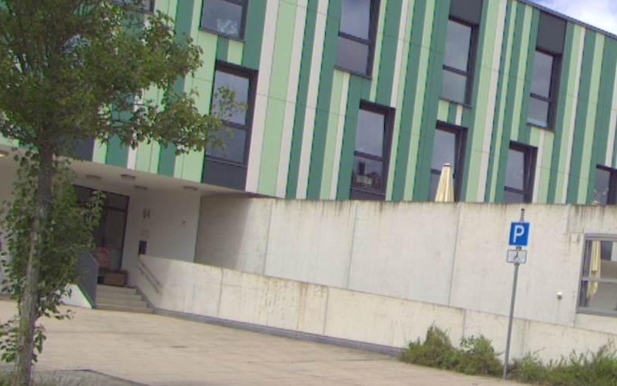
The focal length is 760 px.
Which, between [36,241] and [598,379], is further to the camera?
[598,379]

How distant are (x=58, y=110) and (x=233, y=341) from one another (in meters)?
8.82

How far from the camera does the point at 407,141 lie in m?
23.7

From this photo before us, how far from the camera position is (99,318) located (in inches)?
695

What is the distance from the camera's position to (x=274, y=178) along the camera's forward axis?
879 inches

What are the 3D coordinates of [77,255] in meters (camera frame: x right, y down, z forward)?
(-2.00, 0.57, 7.40)

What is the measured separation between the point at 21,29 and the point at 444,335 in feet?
31.9

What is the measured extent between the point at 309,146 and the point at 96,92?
16103 mm

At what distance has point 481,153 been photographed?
24576 mm

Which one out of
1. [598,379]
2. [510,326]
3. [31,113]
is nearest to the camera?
[31,113]

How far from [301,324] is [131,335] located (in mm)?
4151

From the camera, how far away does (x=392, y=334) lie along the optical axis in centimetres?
1554

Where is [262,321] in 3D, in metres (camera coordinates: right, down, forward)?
(-1.09, 2.96, 18.56)

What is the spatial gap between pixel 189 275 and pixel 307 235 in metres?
3.28

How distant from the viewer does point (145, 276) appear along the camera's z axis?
2243cm

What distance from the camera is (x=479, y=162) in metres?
24.5

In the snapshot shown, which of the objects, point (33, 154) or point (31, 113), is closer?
point (31, 113)

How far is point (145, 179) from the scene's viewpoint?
22878mm

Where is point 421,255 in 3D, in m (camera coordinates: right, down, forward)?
(2.56, 1.34, 17.34)

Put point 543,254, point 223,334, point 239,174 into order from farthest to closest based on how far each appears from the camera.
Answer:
point 239,174 > point 223,334 > point 543,254

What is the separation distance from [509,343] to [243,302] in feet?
25.4

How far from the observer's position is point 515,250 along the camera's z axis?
13141 millimetres

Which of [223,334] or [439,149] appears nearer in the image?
[223,334]
